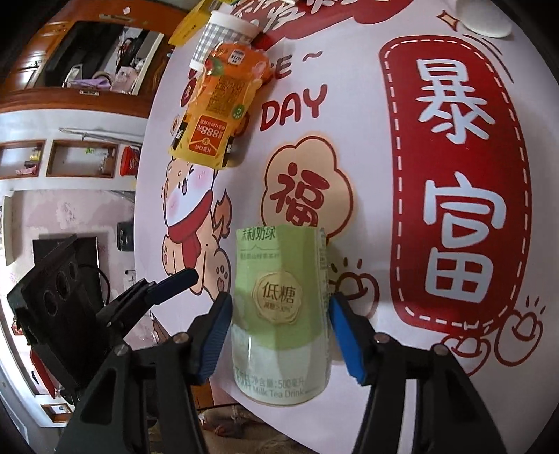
* **the green cup at (281, 314) observed depth:** 9.9cm
* **the tabletop at (367, 122) camera range:** 11.7cm
* **the surface at (173, 345) depth estimate:** 6.9cm
* **distance between the green cup at (281, 314) and the tabletop at (367, 122):** 12.8cm
* **the surface at (180, 224) distance to camera:** 28.5cm
* **the surface at (282, 196) range from camera:** 16.4cm
* **Distance (the surface at (213, 106), the surface at (332, 280)):** 16.8cm
* **distance between the surface at (410, 371) and the surface at (282, 196):** 14.4cm
